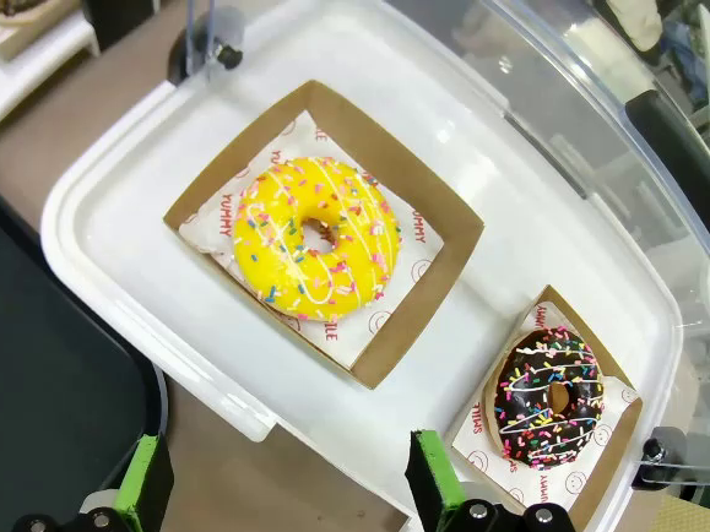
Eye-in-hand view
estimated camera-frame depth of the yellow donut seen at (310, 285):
22.5 cm
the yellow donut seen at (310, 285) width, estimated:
8.8 cm
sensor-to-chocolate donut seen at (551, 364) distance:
24.7 cm
